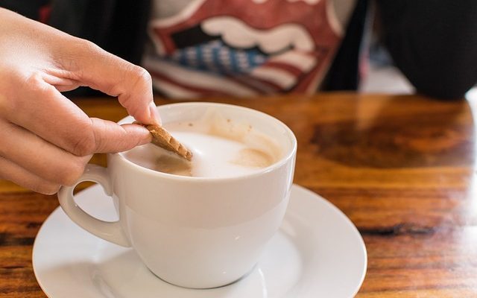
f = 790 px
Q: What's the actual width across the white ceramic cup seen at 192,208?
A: 0.09m
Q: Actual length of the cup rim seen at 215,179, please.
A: 0.09m
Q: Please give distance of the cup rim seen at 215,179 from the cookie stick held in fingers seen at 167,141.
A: 0.04m
